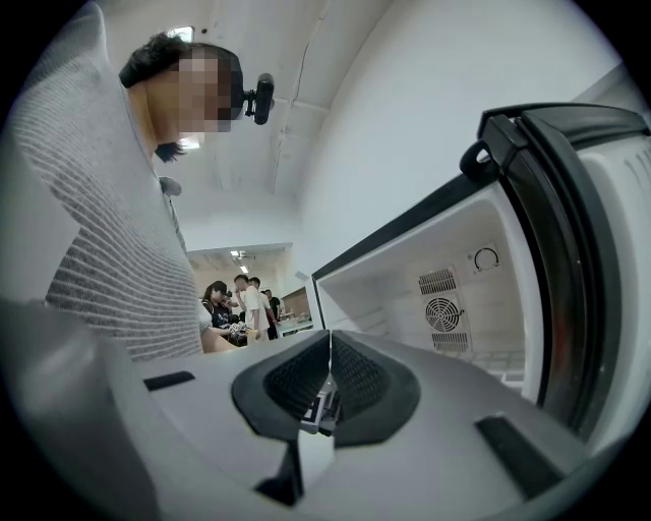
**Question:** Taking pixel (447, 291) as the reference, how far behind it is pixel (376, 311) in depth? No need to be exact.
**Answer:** About 17 centimeters.

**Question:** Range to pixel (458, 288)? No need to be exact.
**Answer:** Estimated at 24 centimeters.

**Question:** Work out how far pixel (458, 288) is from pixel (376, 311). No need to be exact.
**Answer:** 24 centimeters or so.

